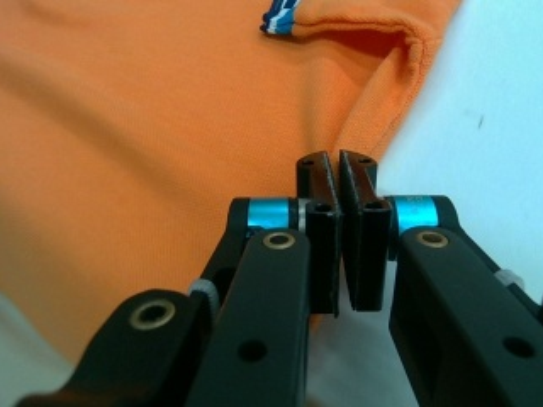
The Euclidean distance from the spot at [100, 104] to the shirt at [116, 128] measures 2cm.
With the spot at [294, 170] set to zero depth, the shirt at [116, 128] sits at 3cm.
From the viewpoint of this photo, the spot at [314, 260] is 9cm away.
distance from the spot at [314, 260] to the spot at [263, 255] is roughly 2cm
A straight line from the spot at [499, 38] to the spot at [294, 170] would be 10cm long.
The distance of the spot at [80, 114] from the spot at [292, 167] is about 11cm.
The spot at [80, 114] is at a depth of 17cm.
